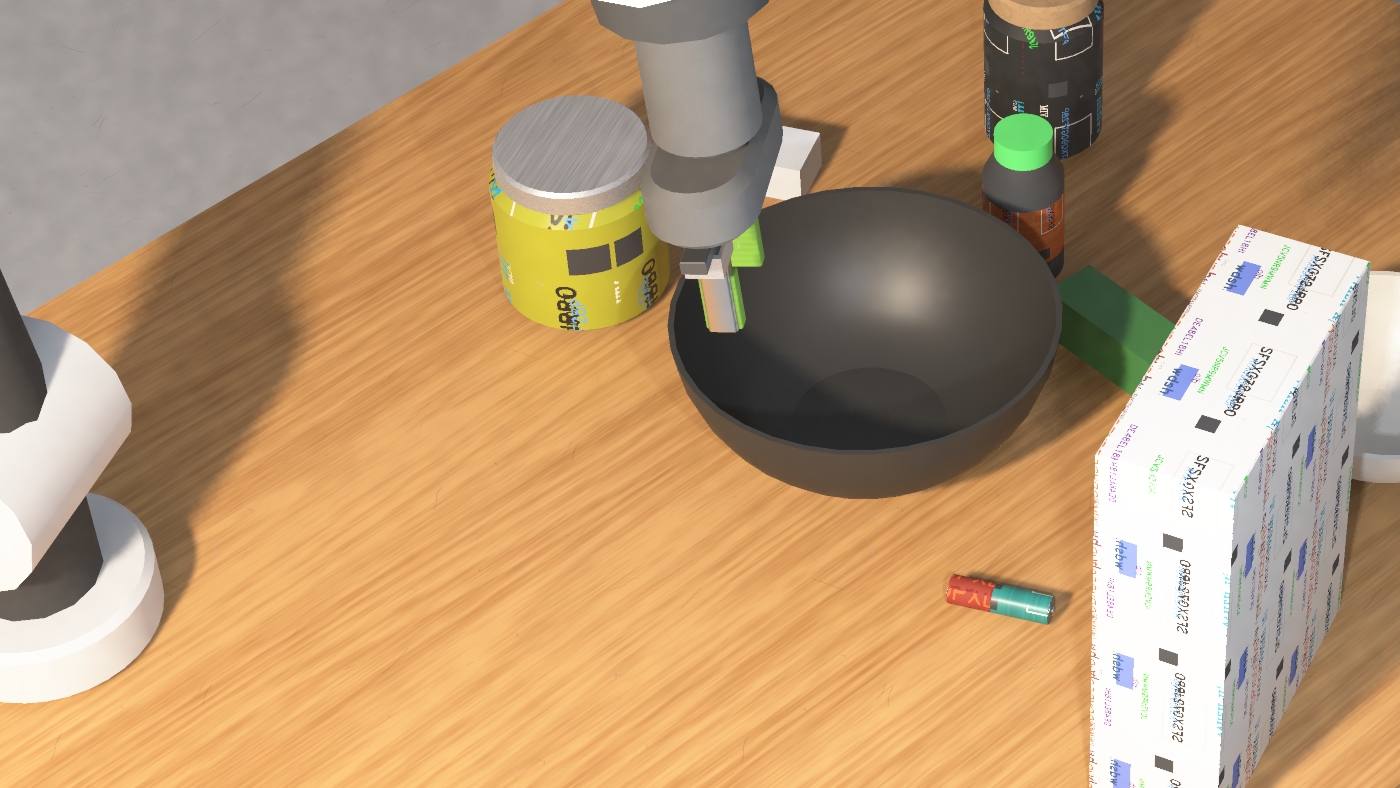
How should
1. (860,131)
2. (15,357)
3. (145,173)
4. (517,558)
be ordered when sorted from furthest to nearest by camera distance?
1. (145,173)
2. (860,131)
3. (517,558)
4. (15,357)

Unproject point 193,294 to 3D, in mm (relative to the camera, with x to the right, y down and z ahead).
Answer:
(-270, -53, 1870)

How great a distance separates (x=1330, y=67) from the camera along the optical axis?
1945mm

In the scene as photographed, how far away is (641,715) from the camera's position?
1.637 meters

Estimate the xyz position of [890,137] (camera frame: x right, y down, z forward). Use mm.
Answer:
(105, -141, 1926)

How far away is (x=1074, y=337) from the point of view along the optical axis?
70.25 inches

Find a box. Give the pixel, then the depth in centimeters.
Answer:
(1225, 517), 141.7 centimeters

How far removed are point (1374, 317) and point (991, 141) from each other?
0.253 m

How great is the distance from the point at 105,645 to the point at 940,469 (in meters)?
0.403

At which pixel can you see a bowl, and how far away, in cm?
(874, 342), 179.7 cm

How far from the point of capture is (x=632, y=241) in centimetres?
179.3

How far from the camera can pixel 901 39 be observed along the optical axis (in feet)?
6.521

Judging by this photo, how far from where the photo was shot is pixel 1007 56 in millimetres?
1854

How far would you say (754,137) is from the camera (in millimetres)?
1315

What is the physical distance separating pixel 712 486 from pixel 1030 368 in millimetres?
168

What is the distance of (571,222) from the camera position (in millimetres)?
1773

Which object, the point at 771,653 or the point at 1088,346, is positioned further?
the point at 1088,346

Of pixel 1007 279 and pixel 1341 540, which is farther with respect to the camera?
pixel 1007 279

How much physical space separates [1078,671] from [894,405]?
196 millimetres
